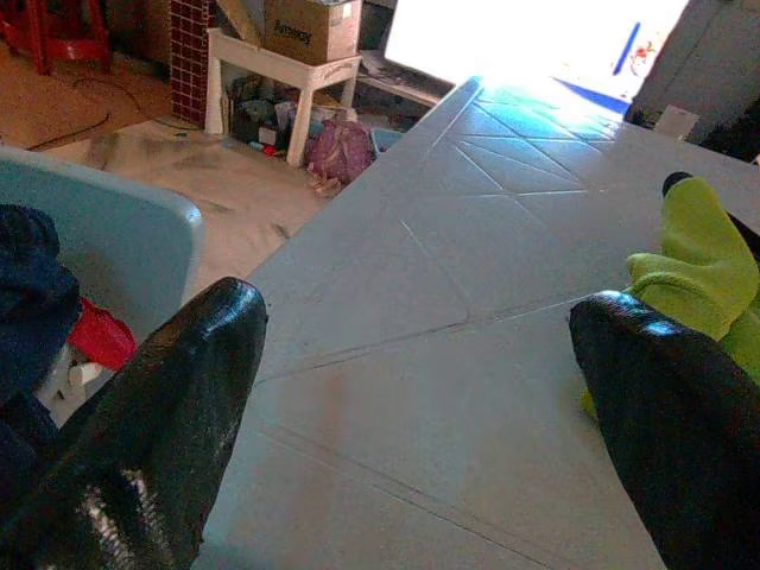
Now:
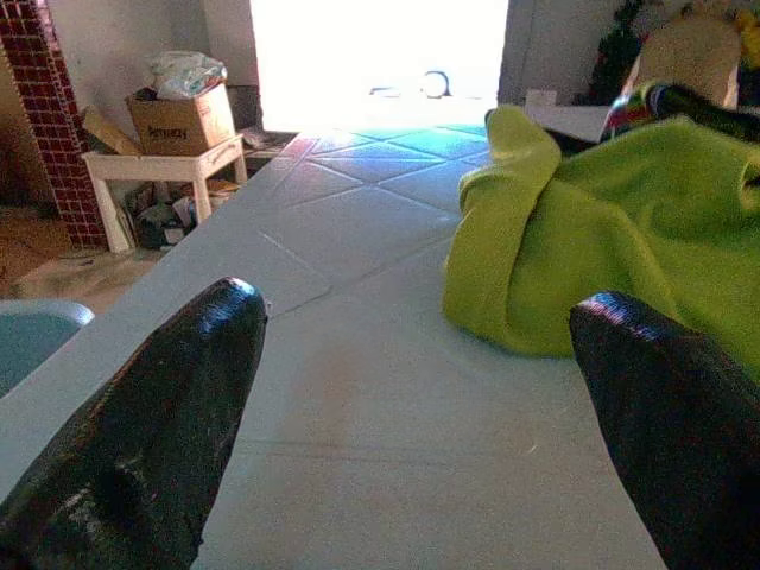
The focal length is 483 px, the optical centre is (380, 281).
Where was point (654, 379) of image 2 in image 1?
on the gripper
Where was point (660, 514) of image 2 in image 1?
on the gripper
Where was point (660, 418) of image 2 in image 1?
on the gripper
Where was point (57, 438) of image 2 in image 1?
on the gripper
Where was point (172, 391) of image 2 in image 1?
on the gripper
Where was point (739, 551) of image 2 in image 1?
on the gripper
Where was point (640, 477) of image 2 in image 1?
on the gripper
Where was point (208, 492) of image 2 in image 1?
on the gripper
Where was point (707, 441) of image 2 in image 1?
on the gripper
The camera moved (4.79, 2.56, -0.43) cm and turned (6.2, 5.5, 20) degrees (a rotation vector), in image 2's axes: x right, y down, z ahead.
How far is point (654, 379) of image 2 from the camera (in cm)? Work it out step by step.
In image 1: it moves with the camera, so can't triangulate
Depth ≈ 7.5 cm
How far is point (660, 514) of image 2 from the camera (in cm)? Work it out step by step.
In image 1: it moves with the camera, so can't triangulate
Depth ≈ 7.4 cm
